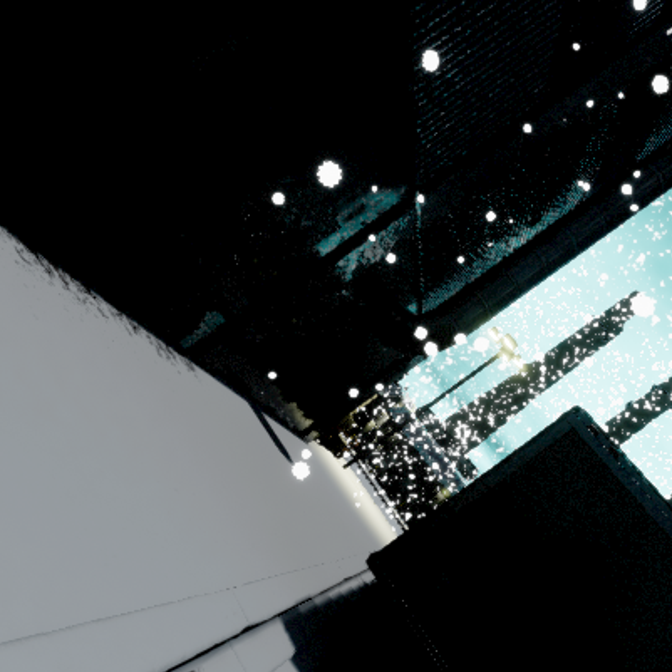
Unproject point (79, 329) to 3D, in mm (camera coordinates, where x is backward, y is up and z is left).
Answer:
(-5490, 31, 2538)

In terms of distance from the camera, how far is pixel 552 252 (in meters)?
12.1

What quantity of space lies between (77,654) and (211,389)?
282 inches

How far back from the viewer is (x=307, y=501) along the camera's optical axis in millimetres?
10455

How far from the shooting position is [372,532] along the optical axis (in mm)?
17790

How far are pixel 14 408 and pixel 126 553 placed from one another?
115 cm

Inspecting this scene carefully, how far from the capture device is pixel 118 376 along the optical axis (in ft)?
18.2

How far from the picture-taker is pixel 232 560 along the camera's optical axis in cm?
484

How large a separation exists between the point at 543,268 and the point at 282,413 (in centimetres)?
764

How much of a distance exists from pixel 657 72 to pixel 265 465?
1213 cm

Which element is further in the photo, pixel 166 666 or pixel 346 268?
pixel 346 268

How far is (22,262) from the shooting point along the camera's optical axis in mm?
5347

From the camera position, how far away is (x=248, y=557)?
528 cm

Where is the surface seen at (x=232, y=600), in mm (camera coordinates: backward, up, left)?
(-4154, -2143, 830)

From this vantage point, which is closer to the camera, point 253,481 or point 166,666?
point 166,666

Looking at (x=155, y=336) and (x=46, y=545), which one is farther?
(x=155, y=336)

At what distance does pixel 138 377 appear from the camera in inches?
240

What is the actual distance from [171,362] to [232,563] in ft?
13.0

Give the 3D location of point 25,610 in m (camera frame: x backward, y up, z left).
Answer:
(-2.32, -1.22, 1.37)

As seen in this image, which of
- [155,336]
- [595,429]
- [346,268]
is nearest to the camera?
[595,429]

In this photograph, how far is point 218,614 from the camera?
3780mm

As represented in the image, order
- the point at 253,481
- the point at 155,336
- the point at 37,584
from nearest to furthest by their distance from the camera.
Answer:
the point at 37,584, the point at 253,481, the point at 155,336

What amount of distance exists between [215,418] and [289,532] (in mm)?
2058
